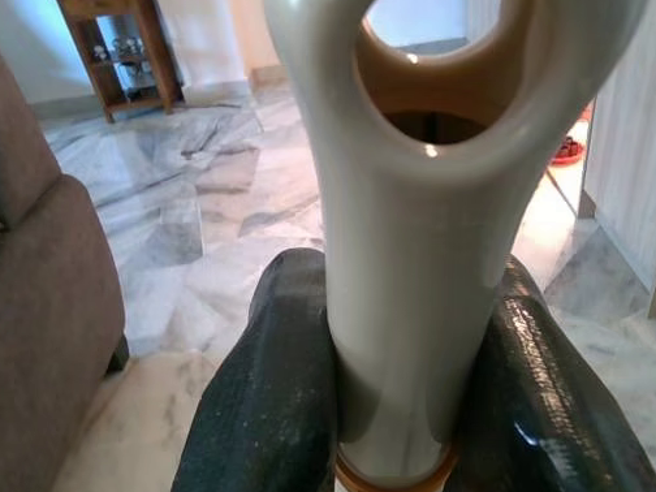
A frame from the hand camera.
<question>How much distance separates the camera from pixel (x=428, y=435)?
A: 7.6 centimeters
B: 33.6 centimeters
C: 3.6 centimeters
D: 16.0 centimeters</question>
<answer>A: 7.6 centimeters</answer>
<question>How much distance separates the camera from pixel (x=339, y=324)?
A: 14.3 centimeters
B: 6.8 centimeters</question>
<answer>B: 6.8 centimeters</answer>
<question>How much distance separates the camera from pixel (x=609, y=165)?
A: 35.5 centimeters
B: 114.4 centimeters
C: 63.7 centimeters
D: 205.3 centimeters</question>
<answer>B: 114.4 centimeters</answer>
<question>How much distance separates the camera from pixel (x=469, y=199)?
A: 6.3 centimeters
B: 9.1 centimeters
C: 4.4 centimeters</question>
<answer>A: 6.3 centimeters</answer>
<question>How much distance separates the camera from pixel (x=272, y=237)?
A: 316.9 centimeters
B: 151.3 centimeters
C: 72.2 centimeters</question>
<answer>B: 151.3 centimeters</answer>
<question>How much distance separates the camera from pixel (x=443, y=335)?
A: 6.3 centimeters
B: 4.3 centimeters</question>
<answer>A: 6.3 centimeters</answer>
